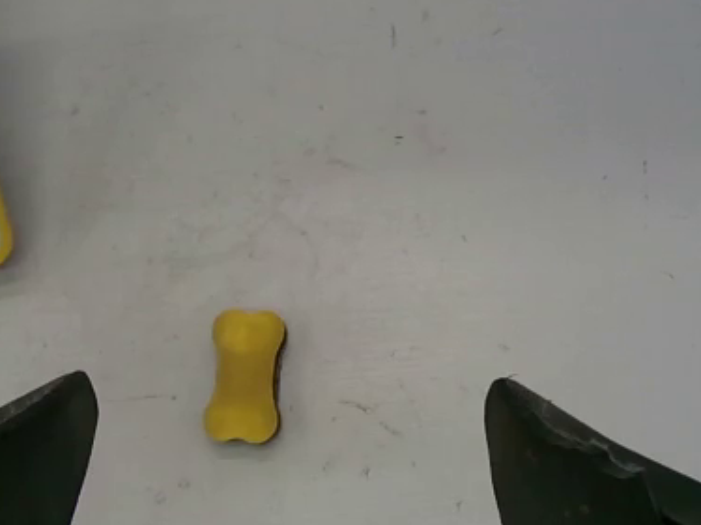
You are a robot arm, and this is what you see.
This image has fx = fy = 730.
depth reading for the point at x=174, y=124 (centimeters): 45.8
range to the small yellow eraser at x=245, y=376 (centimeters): 39.1
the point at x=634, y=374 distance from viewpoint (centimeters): 39.9
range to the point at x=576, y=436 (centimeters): 11.0
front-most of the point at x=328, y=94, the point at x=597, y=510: point at x=597, y=510
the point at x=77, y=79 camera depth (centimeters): 47.2
